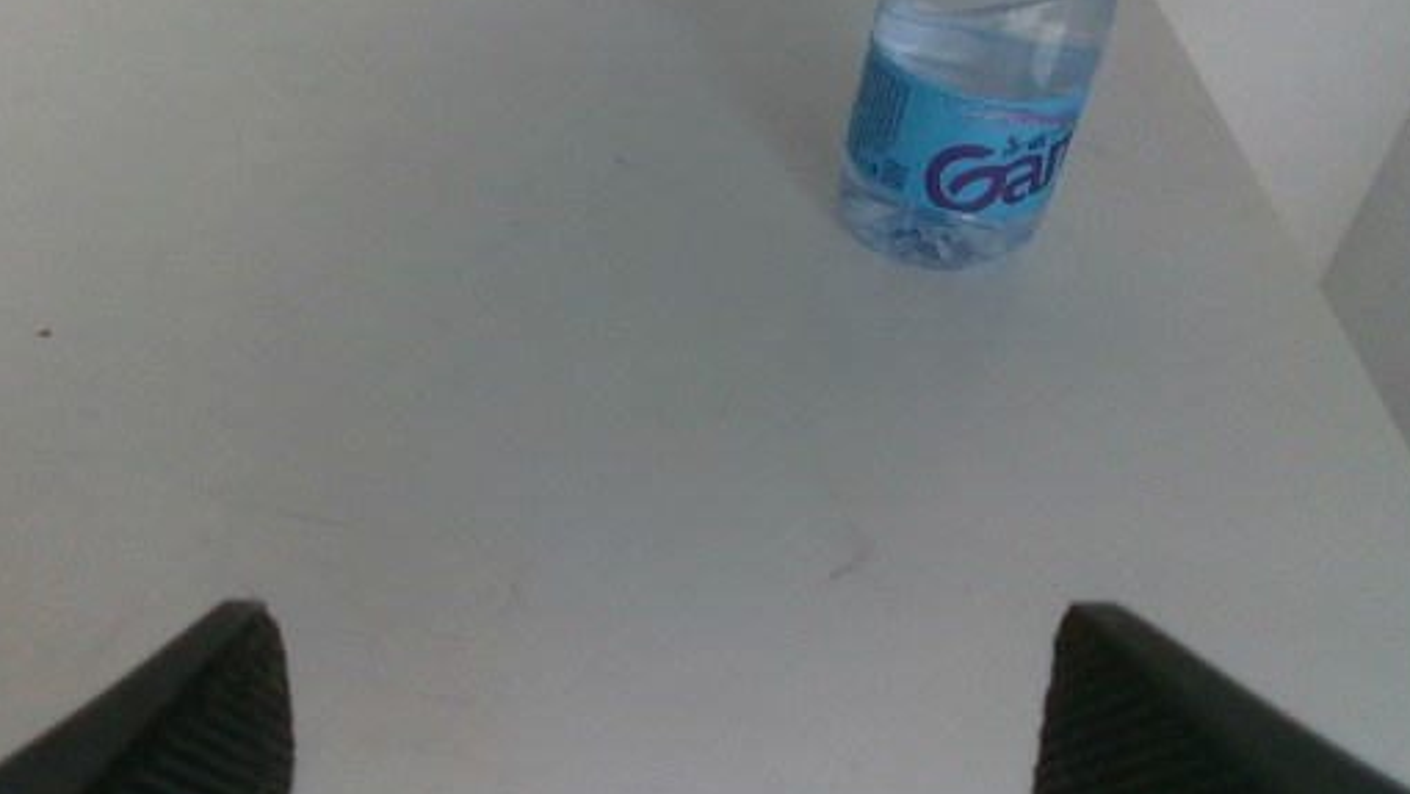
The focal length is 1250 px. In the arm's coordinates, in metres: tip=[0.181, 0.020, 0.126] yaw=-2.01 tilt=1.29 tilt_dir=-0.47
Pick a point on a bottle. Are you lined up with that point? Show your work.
Bottle: pixel (999, 4)
Spot straight below the gripper: below the image
Error right in the image ≈ 0.104 m
Error up in the image ≈ 0.259 m
Image right, in the arm's axes = (cos(yaw), sin(yaw)) = (cos(-2.01), sin(-2.01)) = (-0.425, -0.905)
Image up, in the arm's axes = (-sin(yaw), cos(yaw)) = (0.905, -0.425)
Move = error right × image right + error up × image up = 0.104 × (-0.425, -0.905) + 0.259 × (0.905, -0.425) = (0.190, -0.204) m
Goal = tip + move = (0.181, 0.020) + (0.190, -0.204) = (0.371, -0.184) m
Distance to move = √(0.190² + (-0.204)²) = 0.279 m
Lined up (within 0.02 m)? 0.279 ≥ 0.02, so no
